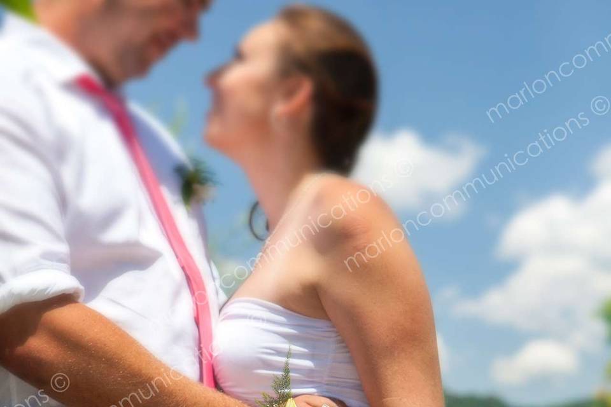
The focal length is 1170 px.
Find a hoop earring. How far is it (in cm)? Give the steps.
Location: (252, 222)
Endpoints: (252, 204), (259, 241)
Span in pixels = √((259 - 252)² + (241 - 204)²) = 38 px
Physical span ≈ 5.7 cm
Distance = focal length · physical span / span in pixels = 1170 · 5.7 / 38 = 175.5 cm
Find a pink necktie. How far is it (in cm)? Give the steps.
Location: (163, 220)
Endpoints: (86, 75), (214, 385)
Span in pixels = √((214 - 86)² + (385 - 75)²) = 335 px
Physical span ≈ 44.3 cm
Distance = focal length · physical span / span in pixels = 1170 · 44.3 / 335 = 154.7 cm
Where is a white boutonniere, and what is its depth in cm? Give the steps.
Location: (196, 182)
Endpoints: (195, 158), (197, 205)
Span in pixels = √((197 - 195)² + (205 - 158)²) = 47 px
Physical span ≈ 6.7 cm
Distance = focal length · physical span / span in pixels = 1170 · 6.7 / 47 = 166.8 cm
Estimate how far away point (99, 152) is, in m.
1.48
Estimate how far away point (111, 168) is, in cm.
148.7
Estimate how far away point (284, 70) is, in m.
1.70
